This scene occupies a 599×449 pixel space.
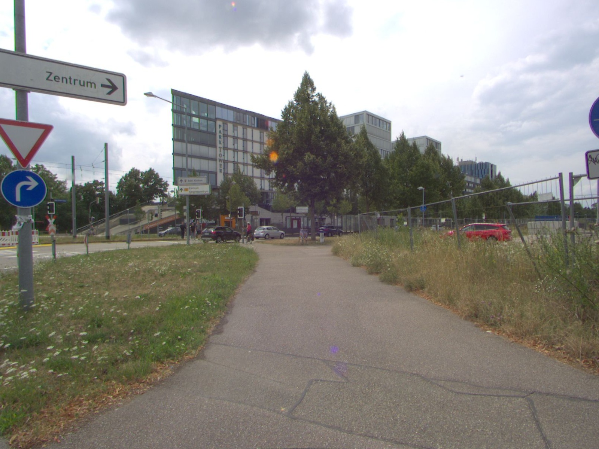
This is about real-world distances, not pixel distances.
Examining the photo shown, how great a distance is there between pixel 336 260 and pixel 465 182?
4467 centimetres

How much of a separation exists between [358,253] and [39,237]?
2346 cm

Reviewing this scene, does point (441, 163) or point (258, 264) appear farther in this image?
point (441, 163)

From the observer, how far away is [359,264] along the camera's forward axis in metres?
12.8

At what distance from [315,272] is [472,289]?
6372 mm

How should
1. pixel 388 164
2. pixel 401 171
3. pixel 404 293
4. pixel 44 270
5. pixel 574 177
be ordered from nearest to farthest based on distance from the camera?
pixel 574 177 → pixel 404 293 → pixel 44 270 → pixel 401 171 → pixel 388 164

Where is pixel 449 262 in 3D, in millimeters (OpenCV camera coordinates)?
(2923, 703, 7143)

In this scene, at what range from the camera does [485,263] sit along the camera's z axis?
680 cm

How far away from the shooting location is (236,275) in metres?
9.92

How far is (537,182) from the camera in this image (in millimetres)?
5400

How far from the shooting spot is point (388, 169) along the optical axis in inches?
1620

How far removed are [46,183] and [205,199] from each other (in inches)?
2430

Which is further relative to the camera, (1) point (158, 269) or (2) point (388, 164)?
(2) point (388, 164)

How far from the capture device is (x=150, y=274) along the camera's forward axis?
10.2 metres

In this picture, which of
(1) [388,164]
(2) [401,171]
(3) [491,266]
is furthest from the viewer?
(1) [388,164]

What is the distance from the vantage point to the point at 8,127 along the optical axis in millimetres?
5849

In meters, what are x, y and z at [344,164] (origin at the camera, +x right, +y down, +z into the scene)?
(3.76, -4.73, 30.48)

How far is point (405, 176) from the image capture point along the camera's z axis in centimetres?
4656

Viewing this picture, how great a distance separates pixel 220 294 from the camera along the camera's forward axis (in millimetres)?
7375

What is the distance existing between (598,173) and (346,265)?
366 inches

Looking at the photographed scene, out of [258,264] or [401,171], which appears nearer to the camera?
[258,264]

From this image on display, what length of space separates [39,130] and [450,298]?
24.3 ft

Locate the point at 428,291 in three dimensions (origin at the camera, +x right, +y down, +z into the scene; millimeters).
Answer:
(2530, 1260, 7190)
